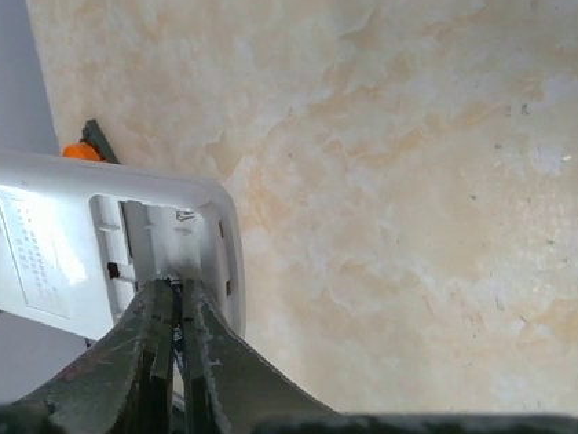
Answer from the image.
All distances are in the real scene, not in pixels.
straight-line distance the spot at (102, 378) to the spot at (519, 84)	8.4 inches
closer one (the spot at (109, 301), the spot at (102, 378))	The spot at (102, 378)
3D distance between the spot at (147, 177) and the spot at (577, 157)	6.7 inches
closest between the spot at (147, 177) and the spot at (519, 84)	The spot at (147, 177)
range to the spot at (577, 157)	9.4 inches
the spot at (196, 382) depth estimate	3.3 inches
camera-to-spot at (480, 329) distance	11.5 inches
